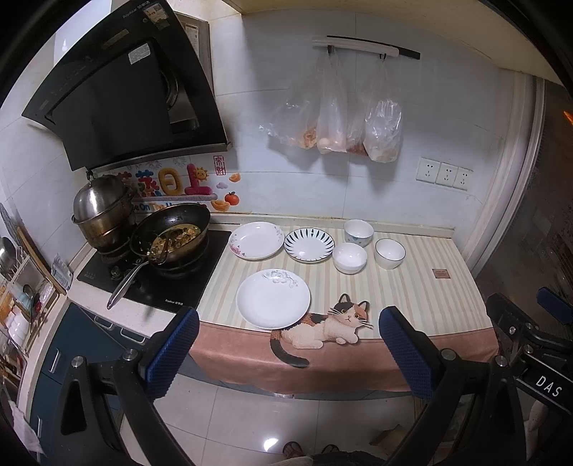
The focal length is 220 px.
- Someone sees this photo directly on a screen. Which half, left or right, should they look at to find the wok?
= left
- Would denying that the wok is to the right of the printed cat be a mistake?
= no
